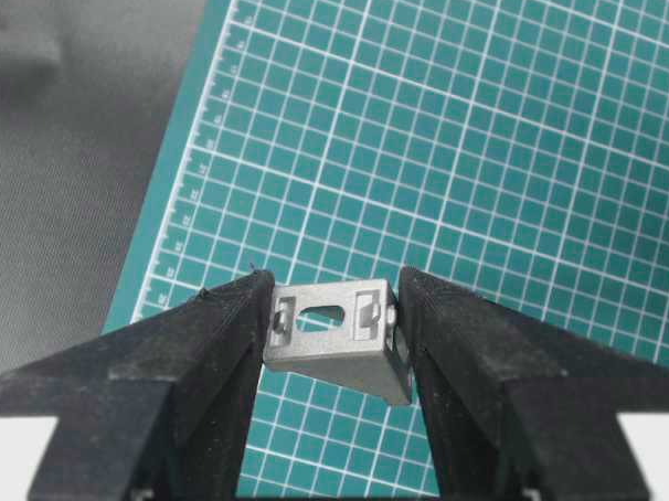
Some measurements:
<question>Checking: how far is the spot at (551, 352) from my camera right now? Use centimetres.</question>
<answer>9.5</answer>
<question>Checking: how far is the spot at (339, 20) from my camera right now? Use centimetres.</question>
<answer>29.2</answer>
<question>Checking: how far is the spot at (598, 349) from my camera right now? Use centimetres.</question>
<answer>9.6</answer>
